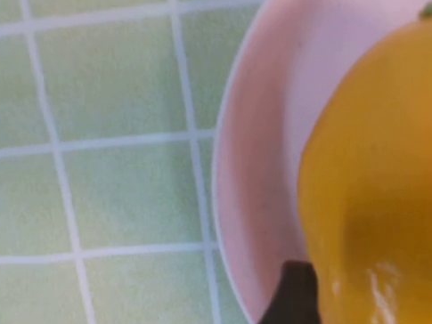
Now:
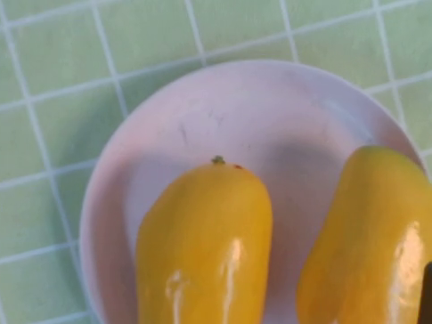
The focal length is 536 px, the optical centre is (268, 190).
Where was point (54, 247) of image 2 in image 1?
[167, 138]
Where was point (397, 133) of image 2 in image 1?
out of view
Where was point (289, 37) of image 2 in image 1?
out of view
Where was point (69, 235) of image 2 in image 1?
[191, 120]
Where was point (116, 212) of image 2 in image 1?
[280, 95]
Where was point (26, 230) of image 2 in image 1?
[124, 102]
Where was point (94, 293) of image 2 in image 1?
[227, 226]
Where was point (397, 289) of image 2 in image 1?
out of view
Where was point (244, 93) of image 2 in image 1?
out of view
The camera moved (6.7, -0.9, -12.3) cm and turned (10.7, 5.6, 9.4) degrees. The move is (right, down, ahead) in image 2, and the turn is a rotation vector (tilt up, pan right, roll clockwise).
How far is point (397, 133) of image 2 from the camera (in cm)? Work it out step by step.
In image 1: out of view, so can't triangulate
Depth ≈ 28.1 cm
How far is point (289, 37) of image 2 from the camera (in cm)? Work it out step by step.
In image 1: out of view, so can't triangulate
Depth ≈ 29.4 cm
